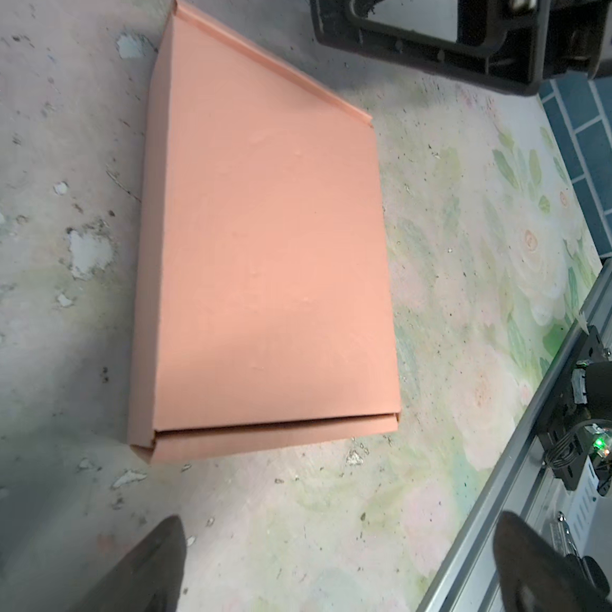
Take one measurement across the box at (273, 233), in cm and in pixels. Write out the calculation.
Real size ≈ 15.3 cm
Edges: (262, 449), (282, 62)
Size in the image = sqrt((282 - 262)^2 + (449 - 62)^2) = 388 px
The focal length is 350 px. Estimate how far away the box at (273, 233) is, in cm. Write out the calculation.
Distance from the camera = focal length * real size / size in the image = 350 * 15.3 / 388 = 13.8 cm
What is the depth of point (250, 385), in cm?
12.2
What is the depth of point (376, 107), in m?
0.266
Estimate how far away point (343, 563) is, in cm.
18.0
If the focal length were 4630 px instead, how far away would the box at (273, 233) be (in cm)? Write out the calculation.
Distance from the camera = focal length * real size / size in the image = 4630 * 15.3 / 388 = 182.6 cm
